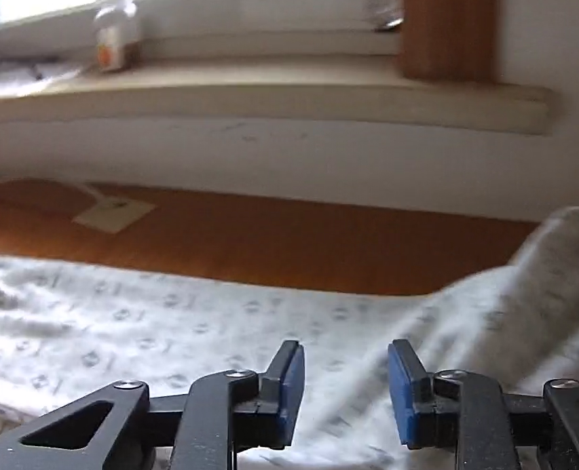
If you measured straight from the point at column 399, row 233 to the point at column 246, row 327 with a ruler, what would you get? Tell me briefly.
It's about 6.2 inches.
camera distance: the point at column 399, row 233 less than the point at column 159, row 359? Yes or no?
no
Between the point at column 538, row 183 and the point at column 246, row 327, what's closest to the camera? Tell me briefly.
The point at column 246, row 327 is closer to the camera.
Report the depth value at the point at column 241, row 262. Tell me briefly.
About 14.3 inches.
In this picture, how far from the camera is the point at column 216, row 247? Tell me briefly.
About 15.1 inches.
